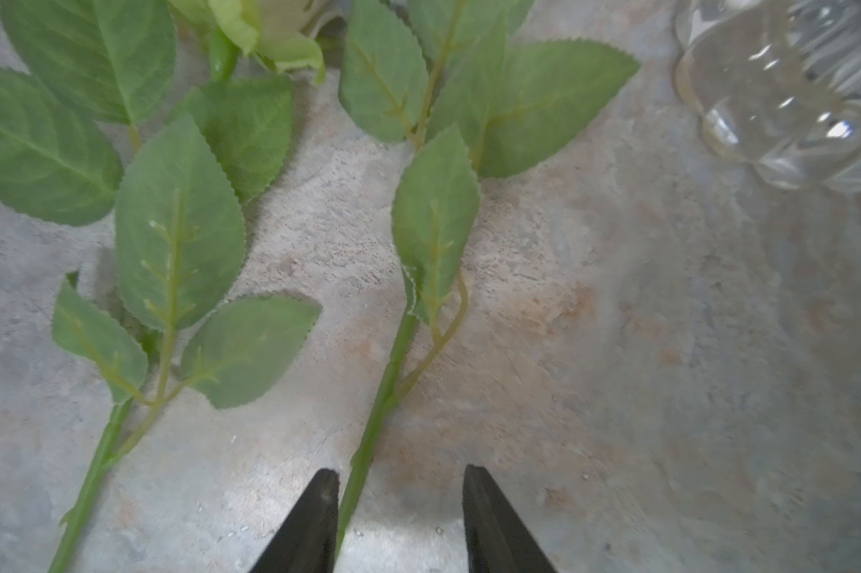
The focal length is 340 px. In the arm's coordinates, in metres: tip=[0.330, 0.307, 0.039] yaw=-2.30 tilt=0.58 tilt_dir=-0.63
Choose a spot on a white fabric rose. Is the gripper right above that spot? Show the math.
White fabric rose: pixel (390, 369)
Spot straight below the gripper: (409, 443)
Offset right in the image: about -0.006 m
Offset up in the image: about 0.025 m
Image right, in the arm's axes = (cos(yaw), sin(yaw)) = (cos(-2.30), sin(-2.30)) = (-0.666, -0.746)
Image up, in the arm's axes = (-sin(yaw), cos(yaw)) = (0.746, -0.666)
Move = offset right * image right + offset up * image up = -0.006 * (-0.666, -0.746) + 0.025 * (0.746, -0.666) = (0.023, -0.012) m
Goal = tip + move = (0.330, 0.307) + (0.023, -0.012) = (0.353, 0.295) m
Length of the move = sqrt(0.023^2 + (-0.012)^2) = 0.026 m
Lined up (within 0.02 m)? 0.026 >= 0.02, so no
